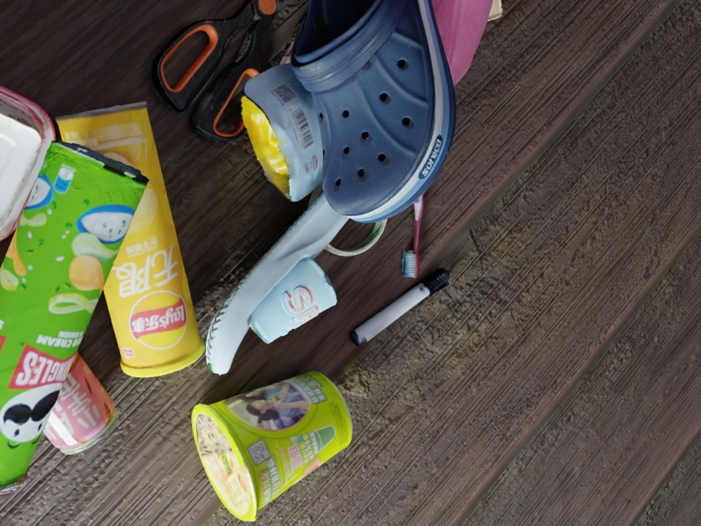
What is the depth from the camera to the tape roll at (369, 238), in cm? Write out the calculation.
Edges: (308, 202), (380, 238)
Actual span parallel to the image plane ≈ 7.9 cm
Span in the image = √((380 − 308)² + (238 − 202)²) = 80 px
Focal length ≈ 670 px
Distance = focal length × actual span / span in the image = 670 × 7.9 / 80 = 66.2 cm
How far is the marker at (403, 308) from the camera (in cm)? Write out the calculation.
Edges: (352, 341), (448, 272)
Actual span parallel to the image plane ≈ 12.6 cm
Span in the image = √((448 − 352)² + (341 − 272)²) = 118 px
Distance = focal length × actual span / span in the image = 670 × 12.6 / 118 = 71.5 cm
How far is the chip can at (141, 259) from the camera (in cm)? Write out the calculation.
Edges: (99, 109), (164, 376)
Actual span parallel to the image plane ≈ 22.1 cm
Span in the image = √((164 − 99)² + (376 − 109)²) = 275 px
Distance = focal length × actual span / span in the image = 670 × 22.1 / 275 = 53.8 cm
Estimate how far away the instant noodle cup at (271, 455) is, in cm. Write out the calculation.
Edges: (202, 465), (351, 416)
Actual span parallel to the image plane ≈ 14.6 cm
Span in the image = √((351 − 202)² + (465 − 416)²) = 157 px
Distance = focal length × actual span / span in the image = 670 × 14.6 / 157 = 62.3 cm
